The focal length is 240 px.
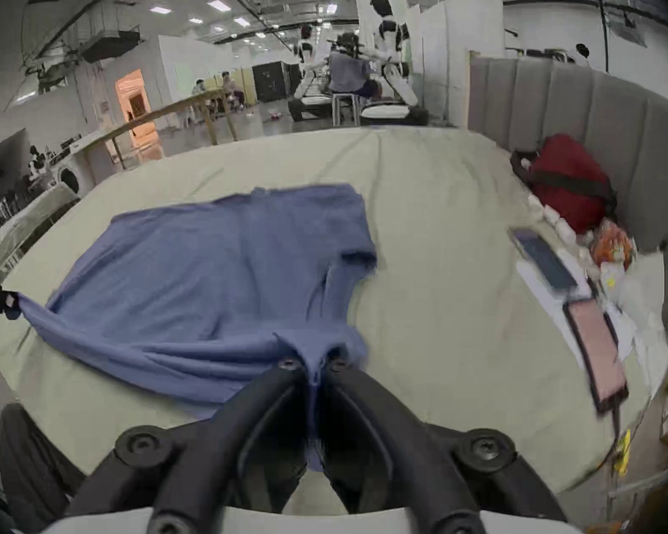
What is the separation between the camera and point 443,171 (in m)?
0.513

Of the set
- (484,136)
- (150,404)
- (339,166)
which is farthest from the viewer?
(484,136)

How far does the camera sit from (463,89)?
6.645 ft

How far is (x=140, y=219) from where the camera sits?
446 mm

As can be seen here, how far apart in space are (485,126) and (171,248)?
1076 mm

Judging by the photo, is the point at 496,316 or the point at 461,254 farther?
the point at 461,254

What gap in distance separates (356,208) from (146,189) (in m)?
0.742

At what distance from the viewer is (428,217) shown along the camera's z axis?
1.252 feet

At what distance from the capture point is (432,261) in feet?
1.017

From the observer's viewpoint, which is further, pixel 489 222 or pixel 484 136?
pixel 484 136

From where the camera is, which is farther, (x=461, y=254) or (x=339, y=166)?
(x=339, y=166)

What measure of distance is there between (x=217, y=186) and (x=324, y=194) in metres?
0.305

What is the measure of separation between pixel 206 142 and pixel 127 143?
412.9 cm

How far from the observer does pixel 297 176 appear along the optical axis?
53.2 cm

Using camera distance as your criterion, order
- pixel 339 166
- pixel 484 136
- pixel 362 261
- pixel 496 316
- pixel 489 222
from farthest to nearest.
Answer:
pixel 484 136
pixel 339 166
pixel 489 222
pixel 362 261
pixel 496 316

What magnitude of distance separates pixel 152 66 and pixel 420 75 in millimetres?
6595

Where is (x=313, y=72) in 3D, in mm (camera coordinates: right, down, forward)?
(-254, -2816, 2716)

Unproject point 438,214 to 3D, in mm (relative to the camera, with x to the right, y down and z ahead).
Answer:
(181, -87, 385)

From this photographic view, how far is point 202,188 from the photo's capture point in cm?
55.0

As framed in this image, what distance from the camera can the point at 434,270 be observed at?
0.298 meters

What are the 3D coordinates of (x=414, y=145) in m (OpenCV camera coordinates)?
(0.261, -0.379, 0.672)

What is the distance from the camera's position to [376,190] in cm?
45.6

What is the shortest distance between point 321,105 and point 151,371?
372.7 cm
